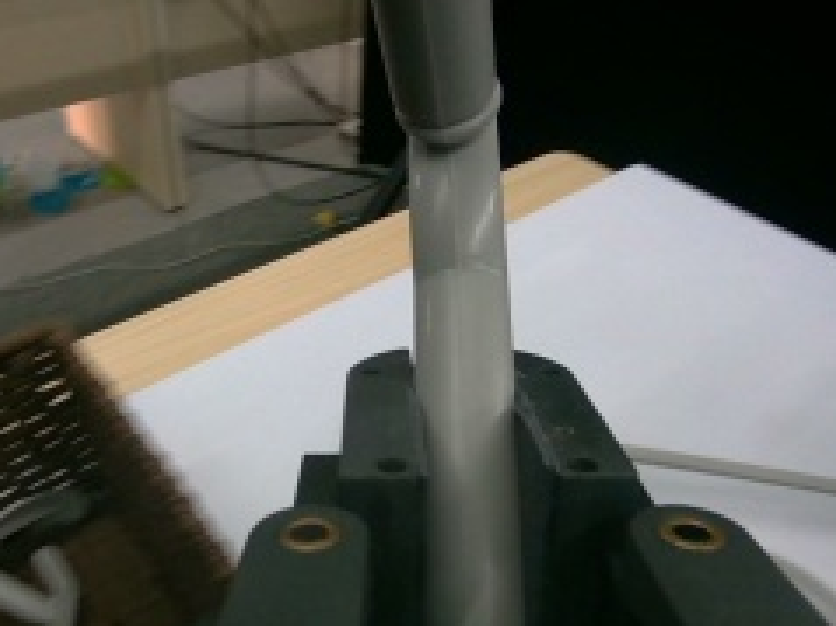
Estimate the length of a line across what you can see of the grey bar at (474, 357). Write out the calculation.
Actual size ≈ 1.3 cm
Edge pixels: (414, 362), (512, 355)
Apparent size = √((512 − 414)² + (362 − 355)²) = 98 px
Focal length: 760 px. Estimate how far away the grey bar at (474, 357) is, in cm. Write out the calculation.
Distance from the camera = focal length × actual size / apparent size = 760 × 1.3 / 98 = 10.1 cm
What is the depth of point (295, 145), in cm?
206.9
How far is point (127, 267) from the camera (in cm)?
173.2
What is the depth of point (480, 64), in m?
0.10
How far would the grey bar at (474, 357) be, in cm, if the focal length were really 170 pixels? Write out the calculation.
Distance from the camera = focal length × actual size / apparent size = 170 × 1.3 / 98 = 2.3 cm
